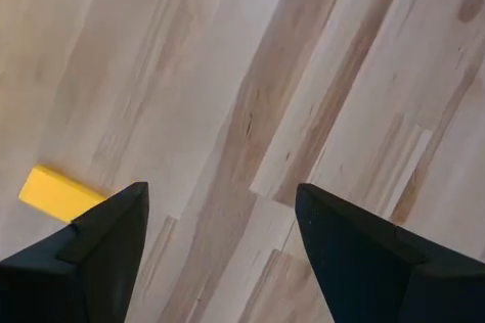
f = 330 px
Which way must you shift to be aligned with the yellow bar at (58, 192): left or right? Left
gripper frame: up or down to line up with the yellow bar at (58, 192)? Down
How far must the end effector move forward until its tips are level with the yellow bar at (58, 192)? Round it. 5 inches
